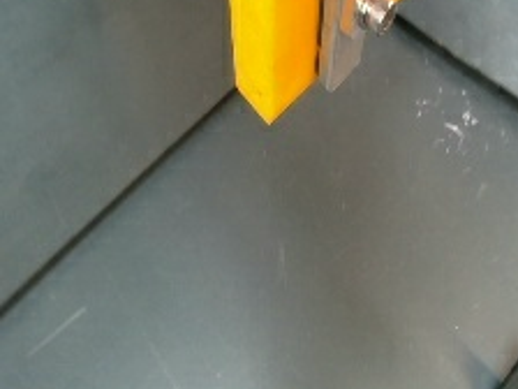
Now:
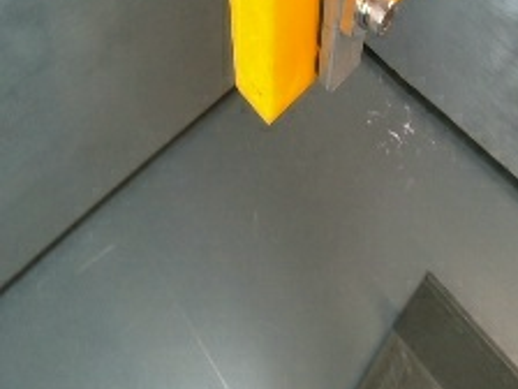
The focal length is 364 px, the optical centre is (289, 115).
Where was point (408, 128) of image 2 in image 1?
[468, 118]
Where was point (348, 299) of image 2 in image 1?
[421, 362]
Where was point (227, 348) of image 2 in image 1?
out of view
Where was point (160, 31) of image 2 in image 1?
[143, 9]
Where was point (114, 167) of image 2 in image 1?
[84, 198]
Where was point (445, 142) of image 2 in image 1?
out of view
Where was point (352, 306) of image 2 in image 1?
[428, 372]
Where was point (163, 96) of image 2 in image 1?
[149, 96]
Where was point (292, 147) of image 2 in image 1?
[323, 153]
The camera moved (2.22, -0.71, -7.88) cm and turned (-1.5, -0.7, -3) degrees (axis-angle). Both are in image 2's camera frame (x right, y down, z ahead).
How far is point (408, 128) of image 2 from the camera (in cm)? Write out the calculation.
Same point in image 1: (468, 118)
Lens distortion: small
With the camera's turn undone = (468, 118) rotated by (1.5, 0.7, 3) degrees = (473, 118)
Parallax in x = 473 - 408 = 65 px
Pixels from centre = 473 - 289 = 184 px
Depth = (focal length · move right - pixels from centre · move ahead) / parallax = (364 · 2.22 - 184 · (-7.88)) / 65 = (808.08 - (-1449.92)) / 65 = 2258 / 65 = 34.7 cm
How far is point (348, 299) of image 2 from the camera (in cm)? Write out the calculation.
Same point in image 1: (421, 362)
Lens distortion: small, but non-square pixels can throw off triangulation
Depth ≈ 26.8 cm
